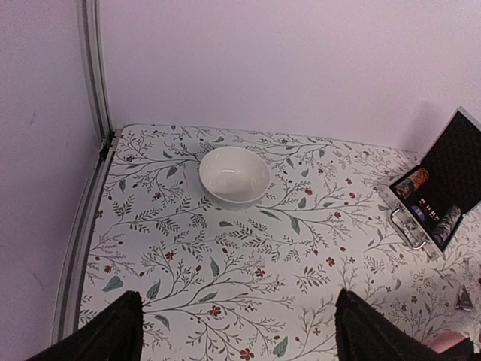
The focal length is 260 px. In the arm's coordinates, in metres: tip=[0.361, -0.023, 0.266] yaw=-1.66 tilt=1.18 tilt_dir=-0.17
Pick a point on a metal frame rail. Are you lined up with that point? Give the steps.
Metal frame rail: pixel (90, 218)
Where the gripper would land if it went straight down: (203, 346)
Error right in the picture: about -0.207 m
Error up in the picture: about 0.179 m
Picture right, in the arm's axes = (cos(yaw), sin(yaw)) = (cos(-1.66), sin(-1.66)) = (-0.089, -0.996)
Picture up, in the arm's axes = (-sin(yaw), cos(yaw)) = (0.996, -0.089)
Move = error right * picture right + error up * picture up = -0.207 * (-0.089, -0.996) + 0.179 * (0.996, -0.089) = (0.197, 0.190) m
Target = tip + move = (0.361, -0.023) + (0.197, 0.190) = (0.558, 0.167) m
Length of the move = sqrt(0.197^2 + 0.190^2) = 0.274 m
Lined up (within 0.02 m)? 0.274 >= 0.02, so no
